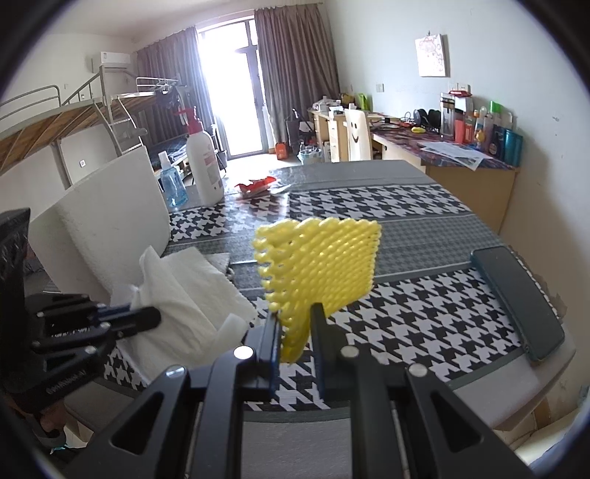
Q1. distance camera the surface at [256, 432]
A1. About 4.7 inches.

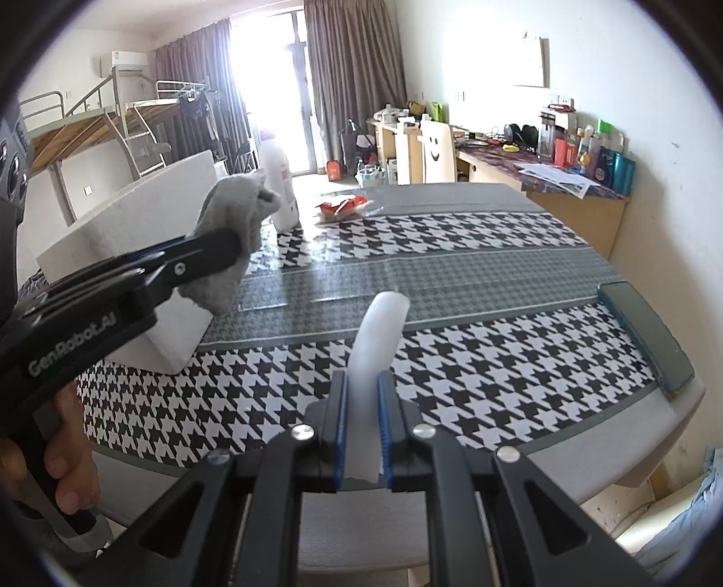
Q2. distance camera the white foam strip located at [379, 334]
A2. About 5.5 inches.

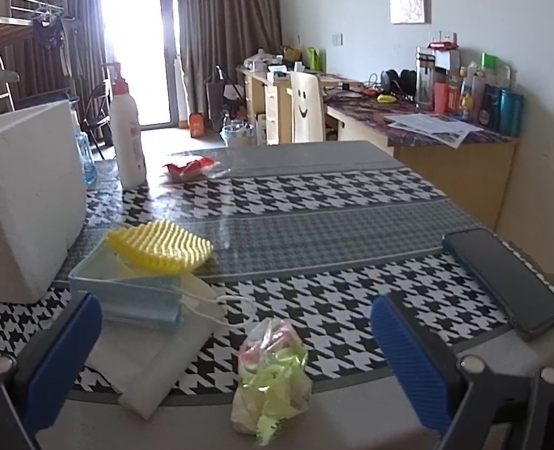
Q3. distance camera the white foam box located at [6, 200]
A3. About 7.7 inches.

